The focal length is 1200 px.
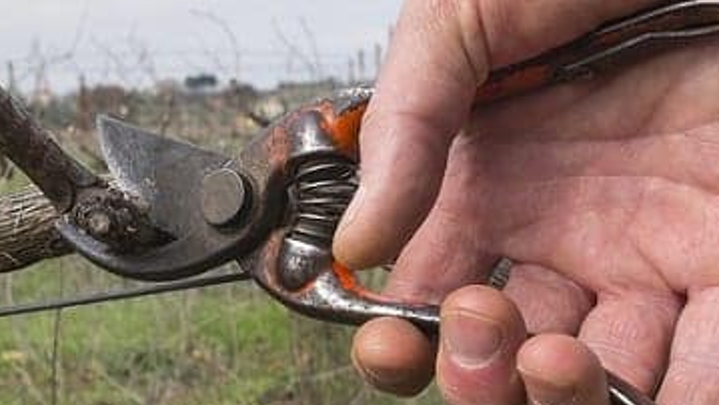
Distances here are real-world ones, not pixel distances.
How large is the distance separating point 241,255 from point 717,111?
629 mm

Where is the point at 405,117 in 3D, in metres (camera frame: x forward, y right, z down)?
(1.32, 0.05, -0.09)

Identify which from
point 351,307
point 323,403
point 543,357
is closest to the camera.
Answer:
point 543,357

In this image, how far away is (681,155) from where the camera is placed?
161 cm

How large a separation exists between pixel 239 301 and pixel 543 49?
5.39 metres

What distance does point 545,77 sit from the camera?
159 centimetres

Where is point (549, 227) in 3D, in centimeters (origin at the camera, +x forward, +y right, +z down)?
(164, 25, 3)

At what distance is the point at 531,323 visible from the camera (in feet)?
5.16

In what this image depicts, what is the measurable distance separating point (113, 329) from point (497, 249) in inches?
210

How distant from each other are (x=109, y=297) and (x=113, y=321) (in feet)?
17.8

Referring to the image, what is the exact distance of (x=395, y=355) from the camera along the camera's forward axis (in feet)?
4.47

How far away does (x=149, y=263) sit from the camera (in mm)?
1439

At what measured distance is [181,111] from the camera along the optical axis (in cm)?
960

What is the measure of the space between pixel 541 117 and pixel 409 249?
253 mm

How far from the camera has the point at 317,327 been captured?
5875mm

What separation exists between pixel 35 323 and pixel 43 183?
573cm

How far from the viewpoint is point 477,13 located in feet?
4.80

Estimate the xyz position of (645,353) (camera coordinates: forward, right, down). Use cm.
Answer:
(148, 34, 18)

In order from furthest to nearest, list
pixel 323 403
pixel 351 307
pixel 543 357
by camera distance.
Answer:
pixel 323 403
pixel 351 307
pixel 543 357

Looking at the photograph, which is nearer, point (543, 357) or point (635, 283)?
point (543, 357)

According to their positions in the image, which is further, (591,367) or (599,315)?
(599,315)

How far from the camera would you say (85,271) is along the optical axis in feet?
23.2
